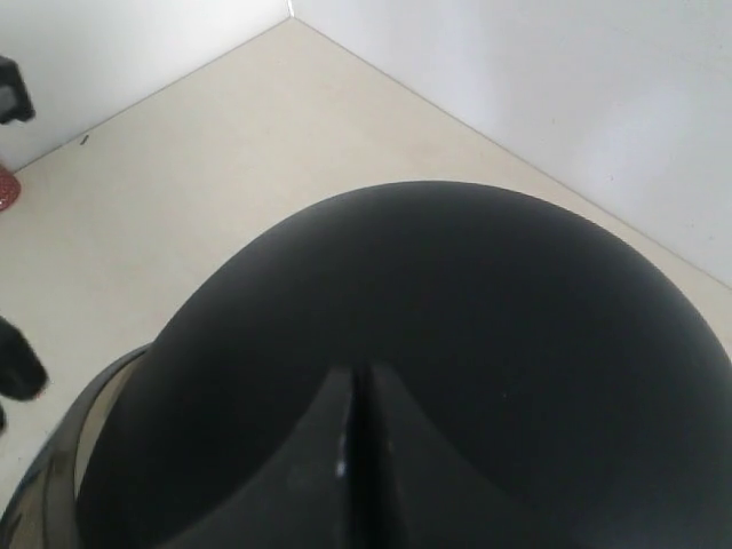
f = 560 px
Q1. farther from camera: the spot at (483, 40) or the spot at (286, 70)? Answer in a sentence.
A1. The spot at (286, 70) lies farther out.

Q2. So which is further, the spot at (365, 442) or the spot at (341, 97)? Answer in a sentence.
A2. It would be the spot at (341, 97).

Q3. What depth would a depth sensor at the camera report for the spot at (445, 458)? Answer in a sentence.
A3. I'd say 8.0 centimetres.

